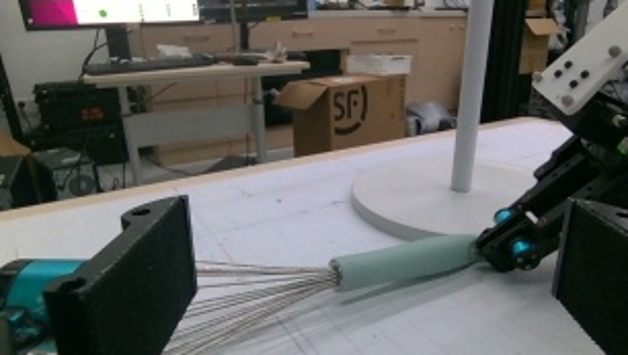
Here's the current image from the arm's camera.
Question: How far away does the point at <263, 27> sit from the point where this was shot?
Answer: 274cm from the camera.

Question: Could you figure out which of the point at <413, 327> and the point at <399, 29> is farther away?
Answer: The farther one is the point at <399, 29>.

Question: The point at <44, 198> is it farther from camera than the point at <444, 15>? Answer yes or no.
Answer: no

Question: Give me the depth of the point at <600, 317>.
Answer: It's roughly 8cm from the lens.

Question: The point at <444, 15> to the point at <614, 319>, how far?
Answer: Roughly 351cm in a straight line.

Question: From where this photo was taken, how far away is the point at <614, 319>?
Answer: I'd estimate 8cm.

